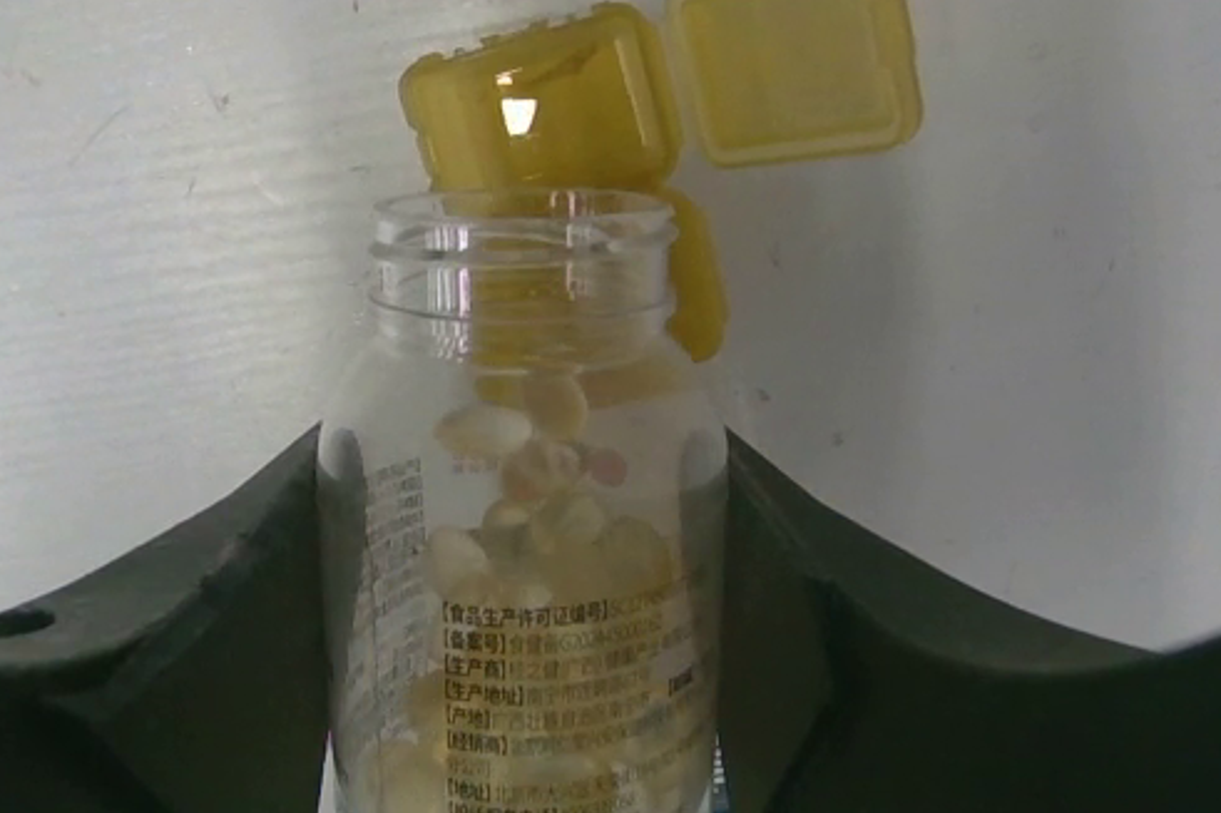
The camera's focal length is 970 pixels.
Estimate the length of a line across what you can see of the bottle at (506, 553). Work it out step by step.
Actual size ≈ 4.8 cm
Endpoints: (322, 553), (719, 553)
Size in the image = 719 − 322 = 397 px
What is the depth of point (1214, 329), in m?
0.173
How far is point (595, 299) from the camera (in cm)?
10.8
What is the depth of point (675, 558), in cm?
10.9
